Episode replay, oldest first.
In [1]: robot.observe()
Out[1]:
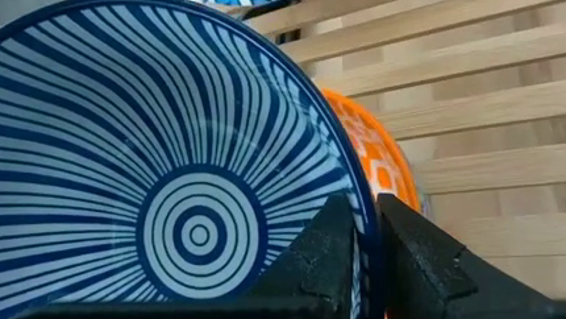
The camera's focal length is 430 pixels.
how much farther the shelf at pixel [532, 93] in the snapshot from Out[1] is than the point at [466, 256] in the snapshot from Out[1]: 9 centimetres
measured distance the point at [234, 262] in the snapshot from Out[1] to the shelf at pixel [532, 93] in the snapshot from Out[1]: 13 centimetres
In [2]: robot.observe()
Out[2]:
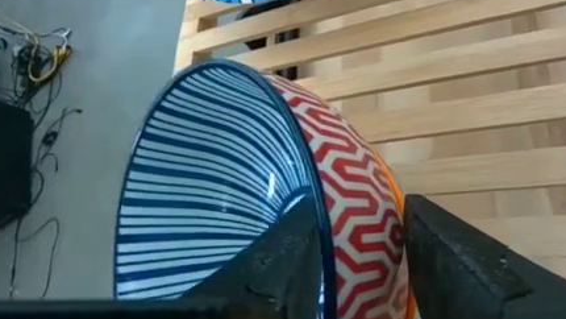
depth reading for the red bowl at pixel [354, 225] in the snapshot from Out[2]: 9 centimetres
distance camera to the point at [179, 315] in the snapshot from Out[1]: 4 centimetres
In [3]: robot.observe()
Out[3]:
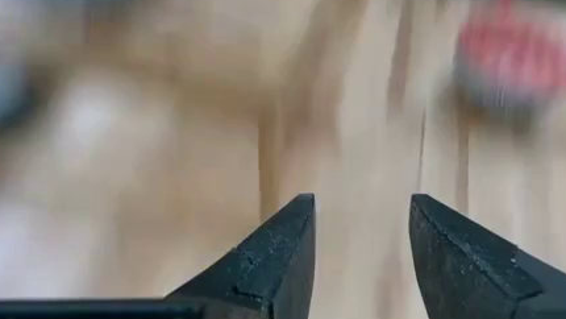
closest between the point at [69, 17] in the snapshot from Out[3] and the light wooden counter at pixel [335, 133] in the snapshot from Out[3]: the point at [69, 17] in the snapshot from Out[3]
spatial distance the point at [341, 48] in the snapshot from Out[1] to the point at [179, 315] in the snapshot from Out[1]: 20 centimetres
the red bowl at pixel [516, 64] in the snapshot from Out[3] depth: 43 centimetres
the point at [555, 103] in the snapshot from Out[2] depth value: 16 centimetres
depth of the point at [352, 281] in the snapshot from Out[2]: 9 centimetres
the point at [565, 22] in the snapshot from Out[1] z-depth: 16 centimetres
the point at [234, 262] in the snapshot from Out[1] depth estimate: 16 centimetres
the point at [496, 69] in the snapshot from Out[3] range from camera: 43 centimetres
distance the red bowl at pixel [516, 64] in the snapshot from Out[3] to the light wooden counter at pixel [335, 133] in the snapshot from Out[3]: 22 centimetres
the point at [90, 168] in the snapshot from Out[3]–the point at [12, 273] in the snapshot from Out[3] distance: 10 centimetres
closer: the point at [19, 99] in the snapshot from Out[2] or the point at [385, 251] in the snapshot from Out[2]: the point at [385, 251] in the snapshot from Out[2]
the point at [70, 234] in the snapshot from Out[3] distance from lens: 34 centimetres
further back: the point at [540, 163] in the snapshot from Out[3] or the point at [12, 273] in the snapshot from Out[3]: the point at [540, 163] in the snapshot from Out[3]
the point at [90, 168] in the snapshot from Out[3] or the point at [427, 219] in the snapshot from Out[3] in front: the point at [427, 219] in the snapshot from Out[3]
